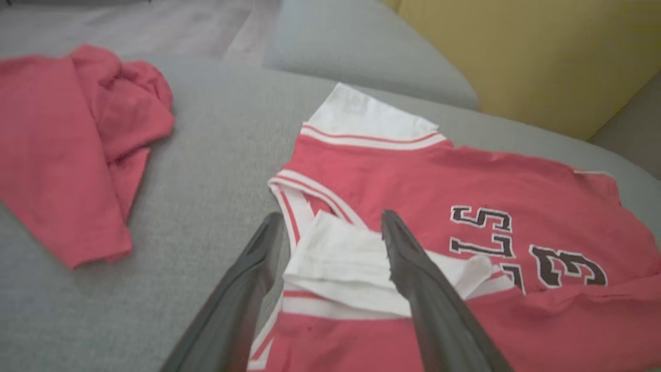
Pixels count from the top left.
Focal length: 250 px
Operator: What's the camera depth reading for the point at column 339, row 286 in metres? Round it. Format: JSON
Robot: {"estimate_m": 0.16}
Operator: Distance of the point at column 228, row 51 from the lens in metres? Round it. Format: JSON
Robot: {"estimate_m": 1.30}
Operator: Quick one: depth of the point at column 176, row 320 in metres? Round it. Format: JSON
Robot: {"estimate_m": 0.14}
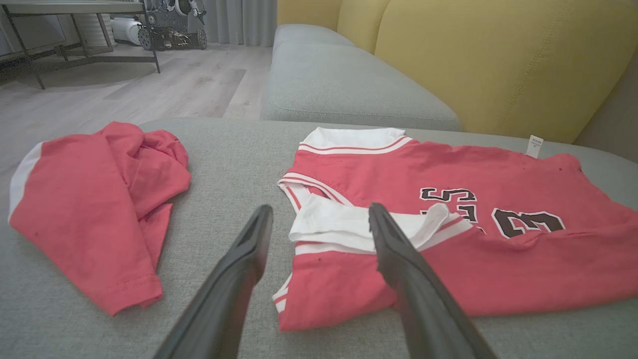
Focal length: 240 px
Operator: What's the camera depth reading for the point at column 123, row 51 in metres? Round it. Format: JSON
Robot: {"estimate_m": 2.33}
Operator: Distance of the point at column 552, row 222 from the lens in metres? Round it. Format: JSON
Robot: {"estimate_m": 0.25}
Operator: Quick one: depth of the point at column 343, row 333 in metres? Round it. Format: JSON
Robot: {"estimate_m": 0.17}
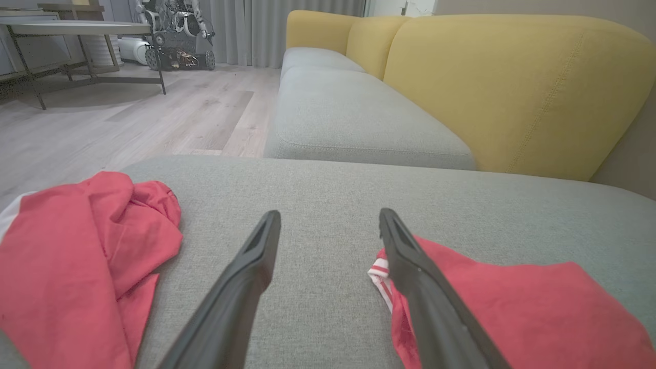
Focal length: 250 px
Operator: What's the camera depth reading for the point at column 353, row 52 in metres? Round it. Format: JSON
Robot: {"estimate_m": 2.21}
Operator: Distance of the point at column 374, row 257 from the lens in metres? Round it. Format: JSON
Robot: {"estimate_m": 0.25}
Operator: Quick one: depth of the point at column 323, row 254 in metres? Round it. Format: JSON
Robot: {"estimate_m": 0.25}
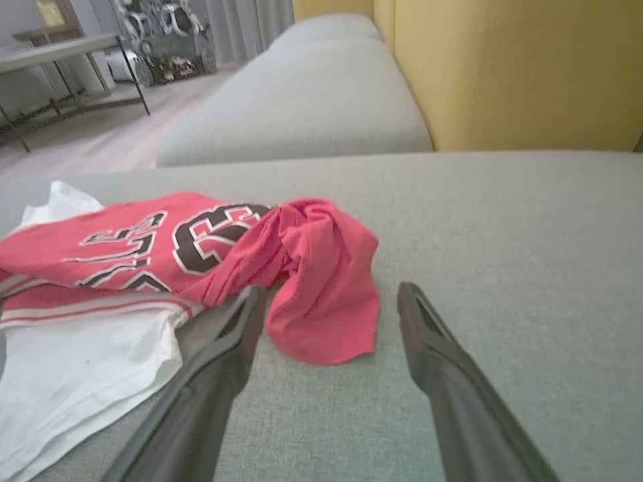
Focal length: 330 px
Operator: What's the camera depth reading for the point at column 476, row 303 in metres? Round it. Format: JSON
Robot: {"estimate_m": 0.22}
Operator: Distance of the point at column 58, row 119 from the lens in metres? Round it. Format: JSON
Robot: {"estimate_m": 2.29}
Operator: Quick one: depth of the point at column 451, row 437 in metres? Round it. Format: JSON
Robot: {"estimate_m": 0.07}
